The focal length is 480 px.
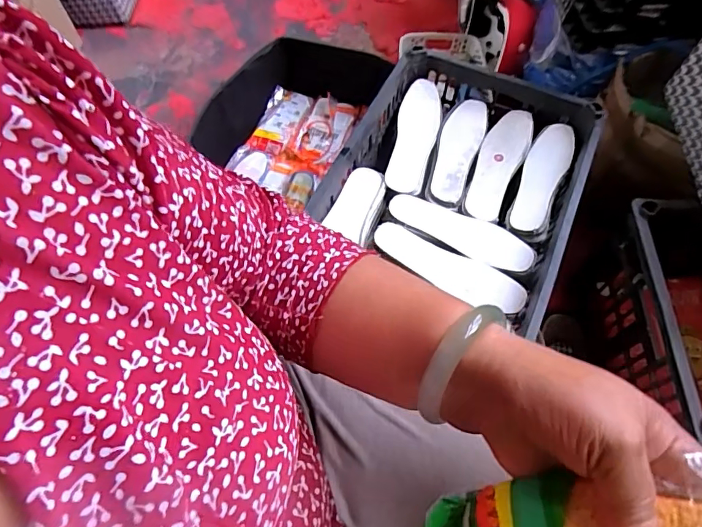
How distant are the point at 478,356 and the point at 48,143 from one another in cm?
20.9

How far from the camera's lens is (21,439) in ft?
0.49

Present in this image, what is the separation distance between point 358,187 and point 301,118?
376 millimetres

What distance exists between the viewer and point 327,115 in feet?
3.50

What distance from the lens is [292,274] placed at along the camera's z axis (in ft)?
1.02

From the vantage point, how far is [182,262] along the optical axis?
22.1 centimetres

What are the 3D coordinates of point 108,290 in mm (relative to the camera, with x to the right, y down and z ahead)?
(-93, 10, 184)

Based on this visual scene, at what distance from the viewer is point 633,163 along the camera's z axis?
30.89 inches

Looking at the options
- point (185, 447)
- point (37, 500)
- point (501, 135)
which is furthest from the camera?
point (501, 135)

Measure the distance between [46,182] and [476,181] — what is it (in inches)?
27.36

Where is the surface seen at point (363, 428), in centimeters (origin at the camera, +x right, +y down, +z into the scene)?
(1.0, 13.5, 39.3)

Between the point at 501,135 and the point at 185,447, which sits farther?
the point at 501,135

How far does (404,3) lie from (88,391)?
1462 mm

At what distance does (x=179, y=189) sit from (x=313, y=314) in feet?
0.37

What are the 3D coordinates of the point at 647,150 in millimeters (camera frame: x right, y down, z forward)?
(471, -179, 760)

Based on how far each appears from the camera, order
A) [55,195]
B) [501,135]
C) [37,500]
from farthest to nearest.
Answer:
[501,135] > [55,195] > [37,500]

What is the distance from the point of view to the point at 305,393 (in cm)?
40.4

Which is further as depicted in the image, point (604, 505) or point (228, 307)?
point (228, 307)

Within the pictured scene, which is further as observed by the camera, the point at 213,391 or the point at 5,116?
the point at 213,391

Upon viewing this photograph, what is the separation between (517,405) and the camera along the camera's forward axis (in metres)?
0.23

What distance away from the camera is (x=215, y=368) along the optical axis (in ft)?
0.75

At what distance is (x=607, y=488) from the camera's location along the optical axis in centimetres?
20.6

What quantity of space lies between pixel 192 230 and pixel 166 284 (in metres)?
0.04
